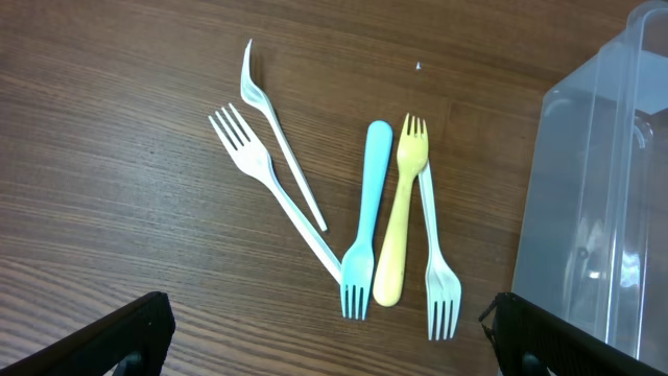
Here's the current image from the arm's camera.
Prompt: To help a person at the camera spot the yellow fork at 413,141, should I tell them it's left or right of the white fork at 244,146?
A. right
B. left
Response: A.

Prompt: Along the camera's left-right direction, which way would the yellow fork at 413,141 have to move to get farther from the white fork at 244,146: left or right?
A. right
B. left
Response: A.

